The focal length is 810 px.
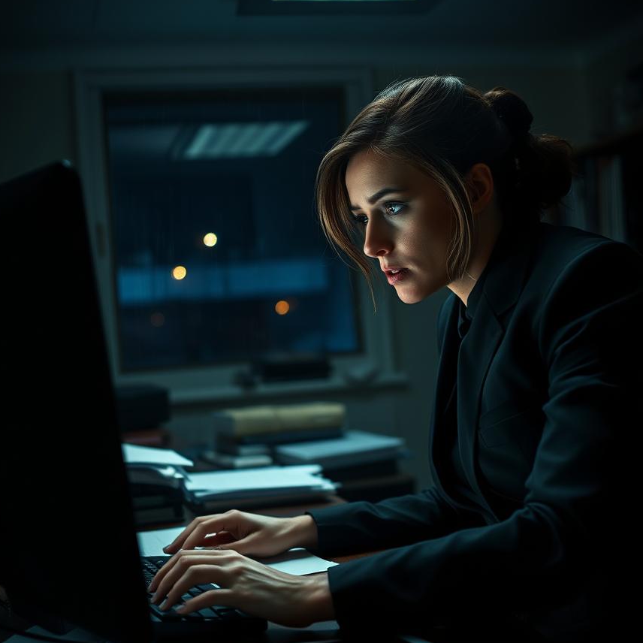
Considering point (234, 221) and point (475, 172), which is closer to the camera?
point (475, 172)

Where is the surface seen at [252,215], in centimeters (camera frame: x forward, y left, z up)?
(358, 30, 46)

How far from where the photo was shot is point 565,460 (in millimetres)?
794

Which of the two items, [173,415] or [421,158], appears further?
[173,415]

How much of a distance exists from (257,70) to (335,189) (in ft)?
7.75

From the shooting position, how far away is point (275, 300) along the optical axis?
11.8 ft

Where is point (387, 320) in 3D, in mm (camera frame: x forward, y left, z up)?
(3605, -295, 5)

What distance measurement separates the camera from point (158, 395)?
252 centimetres

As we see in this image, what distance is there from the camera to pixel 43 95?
10.7ft

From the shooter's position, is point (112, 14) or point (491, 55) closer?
point (112, 14)

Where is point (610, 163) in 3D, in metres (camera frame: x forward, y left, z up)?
(3.37, -1.19, 0.65)

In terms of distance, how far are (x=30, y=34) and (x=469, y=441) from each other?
2.69m

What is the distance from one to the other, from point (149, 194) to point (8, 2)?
3.15ft

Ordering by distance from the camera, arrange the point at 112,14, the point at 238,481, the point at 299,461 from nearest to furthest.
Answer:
the point at 238,481 < the point at 299,461 < the point at 112,14

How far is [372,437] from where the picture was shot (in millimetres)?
2087

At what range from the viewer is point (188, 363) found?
349 cm

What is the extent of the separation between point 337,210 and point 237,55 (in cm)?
234

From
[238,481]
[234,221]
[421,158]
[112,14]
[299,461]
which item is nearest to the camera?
[421,158]

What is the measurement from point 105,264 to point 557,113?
2175mm

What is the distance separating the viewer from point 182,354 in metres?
3.49

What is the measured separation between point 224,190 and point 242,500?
2338mm

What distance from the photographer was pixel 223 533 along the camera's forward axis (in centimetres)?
106

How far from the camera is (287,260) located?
3.62 metres
